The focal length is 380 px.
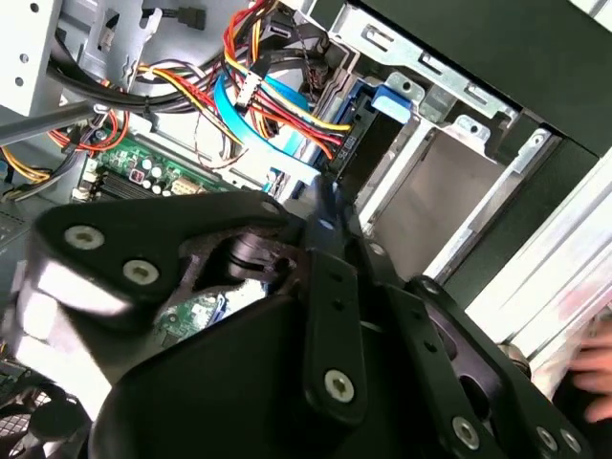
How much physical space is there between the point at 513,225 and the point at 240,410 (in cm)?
15.2

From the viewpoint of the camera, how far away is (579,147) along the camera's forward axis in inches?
6.03

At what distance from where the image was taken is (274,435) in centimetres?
6.1

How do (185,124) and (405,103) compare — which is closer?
(405,103)

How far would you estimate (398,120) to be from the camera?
162mm

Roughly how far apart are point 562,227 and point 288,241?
1.163ft

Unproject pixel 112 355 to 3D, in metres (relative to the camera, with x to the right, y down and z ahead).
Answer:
(-0.033, 0.022, 0.065)

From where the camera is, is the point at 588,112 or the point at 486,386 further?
the point at 588,112

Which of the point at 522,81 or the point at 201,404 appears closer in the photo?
the point at 201,404

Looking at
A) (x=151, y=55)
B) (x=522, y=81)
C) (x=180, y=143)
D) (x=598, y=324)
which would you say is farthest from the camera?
(x=598, y=324)

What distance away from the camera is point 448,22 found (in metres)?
0.136

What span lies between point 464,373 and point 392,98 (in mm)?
109

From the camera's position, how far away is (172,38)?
0.292 m

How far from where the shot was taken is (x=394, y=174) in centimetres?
17.9

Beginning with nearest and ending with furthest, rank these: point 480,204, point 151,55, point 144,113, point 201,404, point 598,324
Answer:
1. point 201,404
2. point 480,204
3. point 144,113
4. point 151,55
5. point 598,324

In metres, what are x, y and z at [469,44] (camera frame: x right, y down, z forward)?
(0.061, -0.068, 0.138)

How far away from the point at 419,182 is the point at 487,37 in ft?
0.559

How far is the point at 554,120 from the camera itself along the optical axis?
0.488ft

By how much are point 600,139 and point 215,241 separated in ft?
0.516

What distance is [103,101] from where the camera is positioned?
245 millimetres

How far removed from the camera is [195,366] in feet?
0.214

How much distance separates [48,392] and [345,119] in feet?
1.175

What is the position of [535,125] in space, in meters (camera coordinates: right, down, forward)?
(0.095, -0.042, 0.154)
